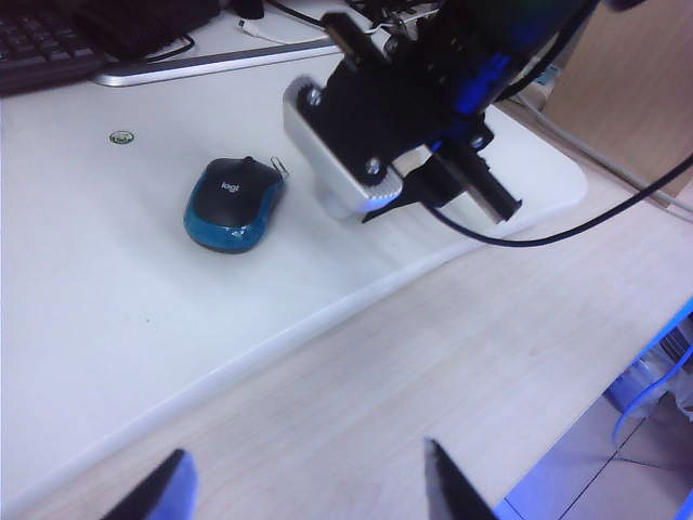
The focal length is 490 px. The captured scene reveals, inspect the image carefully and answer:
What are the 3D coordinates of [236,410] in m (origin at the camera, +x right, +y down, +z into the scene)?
(-0.080, 0.100, 0.332)

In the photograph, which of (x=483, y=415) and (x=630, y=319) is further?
(x=630, y=319)

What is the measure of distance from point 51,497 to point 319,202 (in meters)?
0.26

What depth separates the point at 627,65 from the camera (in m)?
0.57

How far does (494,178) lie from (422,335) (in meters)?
0.16

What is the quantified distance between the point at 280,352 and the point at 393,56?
0.637ft

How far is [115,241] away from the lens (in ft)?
1.09

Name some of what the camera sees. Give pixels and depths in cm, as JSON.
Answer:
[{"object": "keyboard", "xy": [43, 49], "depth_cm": 41.6}]

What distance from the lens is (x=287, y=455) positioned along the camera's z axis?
1.043 ft

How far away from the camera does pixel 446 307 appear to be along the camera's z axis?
427mm

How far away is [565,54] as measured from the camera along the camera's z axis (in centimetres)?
67.7

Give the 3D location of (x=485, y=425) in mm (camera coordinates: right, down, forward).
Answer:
(95, 119, 359)

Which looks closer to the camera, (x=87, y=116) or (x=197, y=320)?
(x=197, y=320)

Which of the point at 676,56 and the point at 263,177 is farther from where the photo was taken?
the point at 676,56

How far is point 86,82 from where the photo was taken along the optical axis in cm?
44.5

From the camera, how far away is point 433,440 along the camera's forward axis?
33.6 cm

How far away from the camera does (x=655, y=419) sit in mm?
1322

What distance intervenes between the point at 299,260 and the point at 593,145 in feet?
1.53
